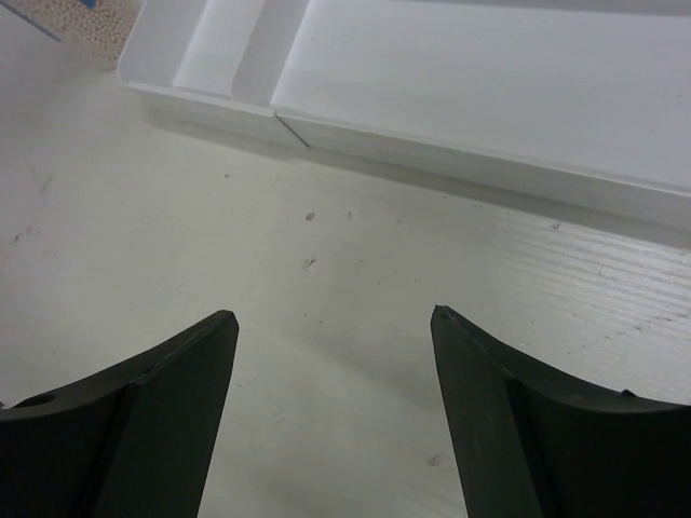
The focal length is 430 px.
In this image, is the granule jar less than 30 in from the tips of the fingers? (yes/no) Yes.
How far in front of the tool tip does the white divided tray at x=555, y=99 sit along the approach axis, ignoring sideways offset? In the gripper's forward direction, the gap from the tips to the white divided tray measures 4.4 in.
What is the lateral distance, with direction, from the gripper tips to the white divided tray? To line the gripper up with the white divided tray, it needs to move 4.2 in right.
